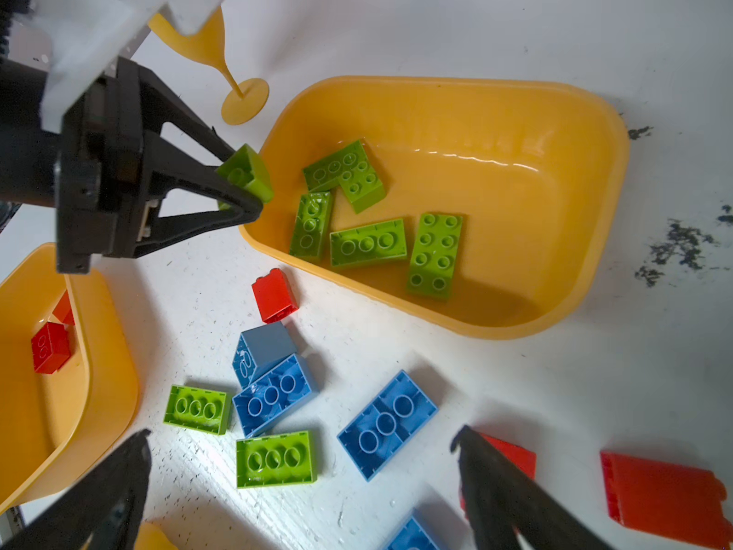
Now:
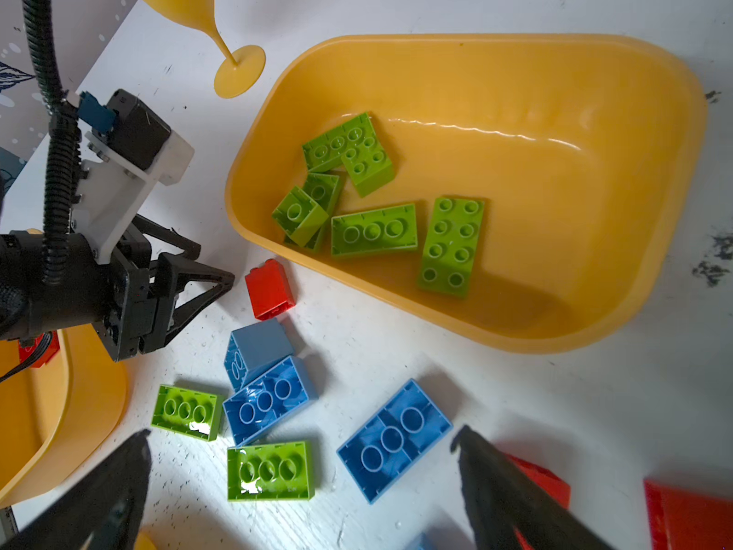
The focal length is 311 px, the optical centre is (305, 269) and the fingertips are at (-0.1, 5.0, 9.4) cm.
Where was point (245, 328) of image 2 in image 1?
[253, 330]
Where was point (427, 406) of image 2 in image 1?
[417, 394]
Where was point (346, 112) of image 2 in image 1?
[341, 140]
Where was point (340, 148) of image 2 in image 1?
[337, 171]
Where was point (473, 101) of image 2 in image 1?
[451, 132]
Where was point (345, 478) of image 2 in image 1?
[344, 463]
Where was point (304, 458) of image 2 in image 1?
[307, 446]
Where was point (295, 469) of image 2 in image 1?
[299, 456]
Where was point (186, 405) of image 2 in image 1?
[197, 403]
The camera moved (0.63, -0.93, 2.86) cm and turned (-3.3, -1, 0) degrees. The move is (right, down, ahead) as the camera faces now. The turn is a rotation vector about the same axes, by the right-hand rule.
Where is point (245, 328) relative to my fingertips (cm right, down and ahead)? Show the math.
Same point in image 1: (253, 330)
Lens distortion: small
Without the rotation = (253, 330) rotated by (3.3, 1, 0) degrees = (259, 311)
Disparity in y = 311 - 328 = -17 px
Pixels from centre = 311 - 269 = 42 px
Depth = (focal length * move down - pixels from centre * move ahead) / disparity = (311 * (-0.93) - 42 * 2.86) / (-17) = (-289.23 - 120.12) / (-17) = -409.35 / (-17) = 24.1 cm
Right of the camera ≈ -4.6 cm
Down from the camera ≈ 4.3 cm
From the fingertips = (right, down, depth) - fingertips = (-4.6, 4.3, 24.1) - (-0.1, 5.0, 9.4) = (-4.5, -0.7, 14.7) cm
Between the fingers? no
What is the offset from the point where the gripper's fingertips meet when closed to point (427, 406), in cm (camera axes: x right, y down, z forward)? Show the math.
Same point in image 1: (417, 394)
Lens distortion: small
Without the rotation = (417, 394) rotated by (3.3, 1, 0) degrees = (421, 374)
Disparity in y = 374 - 406 = -32 px
Pixels from centre = 374 - 269 = 105 px
Depth = (focal length * move down - pixels from centre * move ahead) / disparity = (311 * (-0.93) - 105 * 2.86) / (-32) = (-289.23 - 300.3) / (-32) = -589.53 / (-32) = 18.4 cm
Right of the camera ≈ 7.3 cm
Down from the camera ≈ 7.6 cm
From the fingertips = (right, down, depth) - fingertips = (7.3, 7.6, 18.4) - (-0.1, 5.0, 9.4) = (7.4, 2.6, 9.0) cm
Between the fingers? no
